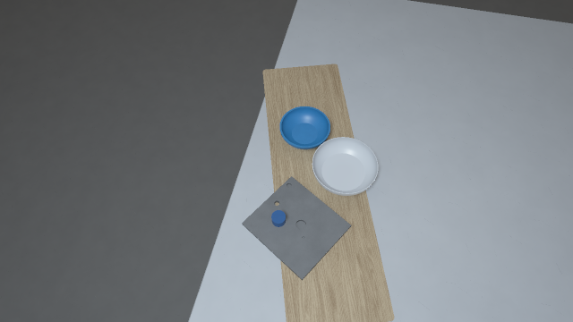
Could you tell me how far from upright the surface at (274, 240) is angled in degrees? 90
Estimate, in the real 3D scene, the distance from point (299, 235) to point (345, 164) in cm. 20.2
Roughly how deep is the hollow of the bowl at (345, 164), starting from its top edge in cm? 3.2
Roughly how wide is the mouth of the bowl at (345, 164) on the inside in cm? 14.1
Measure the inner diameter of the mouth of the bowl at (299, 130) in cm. 11.1
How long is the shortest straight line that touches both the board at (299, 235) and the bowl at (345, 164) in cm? 2.5
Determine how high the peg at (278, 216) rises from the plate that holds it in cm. 2.0
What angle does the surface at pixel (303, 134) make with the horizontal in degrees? 0
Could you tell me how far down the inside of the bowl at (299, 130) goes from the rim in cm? 2.9
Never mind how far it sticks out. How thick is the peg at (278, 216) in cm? 3.0
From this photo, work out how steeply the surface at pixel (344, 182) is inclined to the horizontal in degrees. 0
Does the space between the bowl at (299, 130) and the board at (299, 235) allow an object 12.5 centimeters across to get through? No
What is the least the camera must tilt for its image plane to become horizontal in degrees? 31
